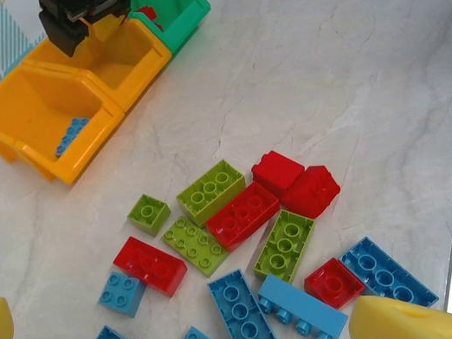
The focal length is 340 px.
- Horizontal direction for moving the blue brick @ <316, 319> to the blue lego @ <248, 329>? (left/right)
- Left
- For the gripper to avoid the blue brick @ <316, 319>, is the correct image-space direction down or up?
- Up
